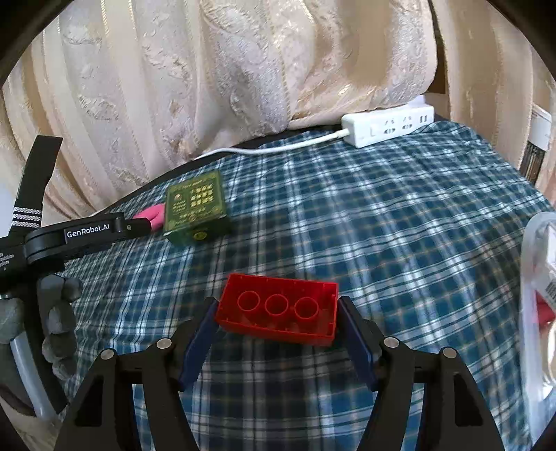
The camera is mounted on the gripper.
How far from the camera would you say the white power strip seen at (377, 126) is, in centimeters? Round it. Leave out the unit. 24
Check the length of the red plastic brick. I need it in centimeters. Round it. Leave out the unit. 6
Which lies at a shorter distance from the camera: the blue-and-white checked cloth or the dark green box? blue-and-white checked cloth
